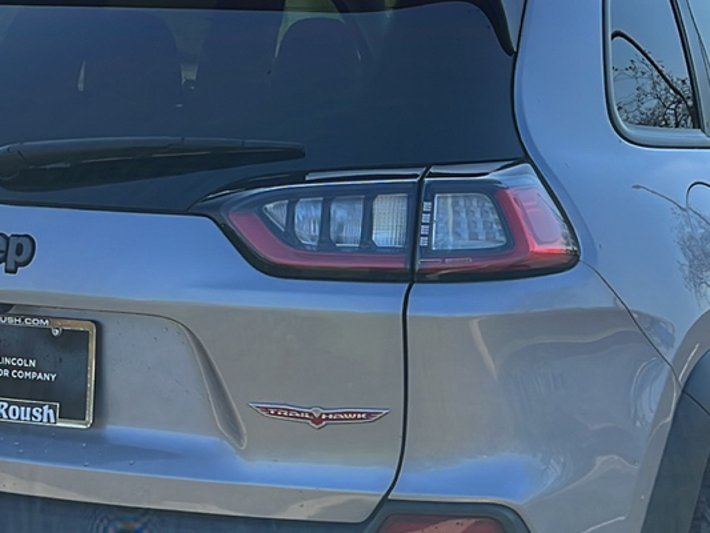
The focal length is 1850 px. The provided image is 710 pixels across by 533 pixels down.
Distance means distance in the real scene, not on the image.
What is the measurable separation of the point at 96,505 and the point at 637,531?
0.90 m

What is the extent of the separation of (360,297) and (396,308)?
0.06 metres

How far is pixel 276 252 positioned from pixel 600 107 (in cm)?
69

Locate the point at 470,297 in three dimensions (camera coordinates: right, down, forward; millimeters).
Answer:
(180, 49, 2861)

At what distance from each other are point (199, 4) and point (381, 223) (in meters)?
0.59

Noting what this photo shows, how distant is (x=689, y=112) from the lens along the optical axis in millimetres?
3646

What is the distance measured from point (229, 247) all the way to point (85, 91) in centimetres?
46

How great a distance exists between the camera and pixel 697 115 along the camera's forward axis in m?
3.67

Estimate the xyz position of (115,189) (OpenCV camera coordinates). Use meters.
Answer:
(-0.39, -0.12, 3.01)

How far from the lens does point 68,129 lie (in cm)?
312

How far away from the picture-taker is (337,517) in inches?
113

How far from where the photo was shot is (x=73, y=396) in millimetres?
3013

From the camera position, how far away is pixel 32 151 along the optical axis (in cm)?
308

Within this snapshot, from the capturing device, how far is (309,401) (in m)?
2.88

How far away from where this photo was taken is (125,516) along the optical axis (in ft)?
9.69

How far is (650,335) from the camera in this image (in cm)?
310

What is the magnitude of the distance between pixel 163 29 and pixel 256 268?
537mm

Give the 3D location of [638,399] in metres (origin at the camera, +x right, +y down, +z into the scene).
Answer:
(0.48, 0.22, 3.07)
